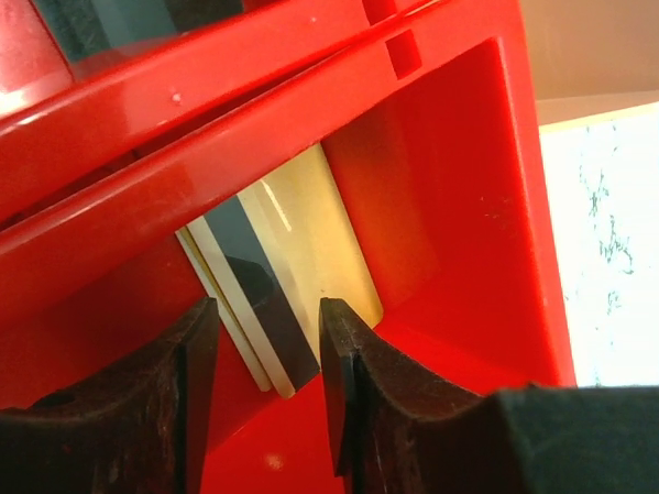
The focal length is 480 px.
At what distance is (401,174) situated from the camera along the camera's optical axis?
139 mm

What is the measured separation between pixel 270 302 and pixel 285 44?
108 mm

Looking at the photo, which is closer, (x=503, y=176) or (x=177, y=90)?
(x=177, y=90)

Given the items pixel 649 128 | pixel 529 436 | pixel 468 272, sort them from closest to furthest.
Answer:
pixel 529 436 < pixel 468 272 < pixel 649 128

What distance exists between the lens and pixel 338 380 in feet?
0.335

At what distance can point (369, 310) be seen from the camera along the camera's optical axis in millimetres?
190

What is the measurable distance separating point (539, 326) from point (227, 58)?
10.9 cm

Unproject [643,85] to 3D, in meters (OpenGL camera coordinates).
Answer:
(0.086, 0.044, -0.137)

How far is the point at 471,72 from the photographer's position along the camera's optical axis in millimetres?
103

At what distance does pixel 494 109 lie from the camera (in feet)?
0.344

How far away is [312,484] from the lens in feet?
0.475

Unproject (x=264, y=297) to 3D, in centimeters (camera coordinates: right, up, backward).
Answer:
(-2.3, -1.7, -16.3)

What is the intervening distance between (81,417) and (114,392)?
0.066 ft

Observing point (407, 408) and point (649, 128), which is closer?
point (407, 408)

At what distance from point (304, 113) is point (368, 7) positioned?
0.075 feet

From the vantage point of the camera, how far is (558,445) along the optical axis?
0.033 metres

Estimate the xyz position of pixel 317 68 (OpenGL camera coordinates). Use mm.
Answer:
(-2, 28, -74)

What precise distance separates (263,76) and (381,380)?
0.053 meters

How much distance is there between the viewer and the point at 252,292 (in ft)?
0.526

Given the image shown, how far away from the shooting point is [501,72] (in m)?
0.099

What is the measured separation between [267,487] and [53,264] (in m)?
0.119

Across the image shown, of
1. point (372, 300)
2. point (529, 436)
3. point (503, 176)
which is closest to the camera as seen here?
point (529, 436)

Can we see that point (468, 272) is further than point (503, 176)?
Yes
